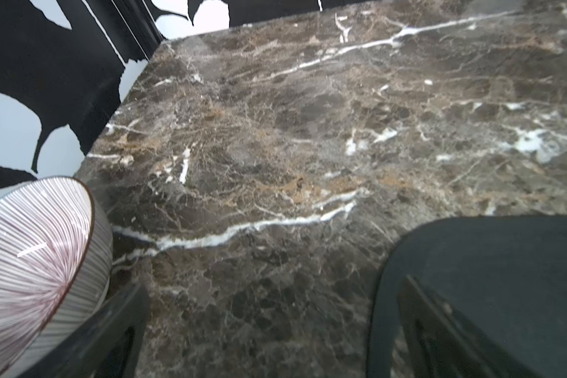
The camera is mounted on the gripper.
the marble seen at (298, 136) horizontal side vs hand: right
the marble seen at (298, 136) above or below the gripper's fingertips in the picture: above
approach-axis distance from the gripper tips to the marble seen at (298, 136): 0.15 meters
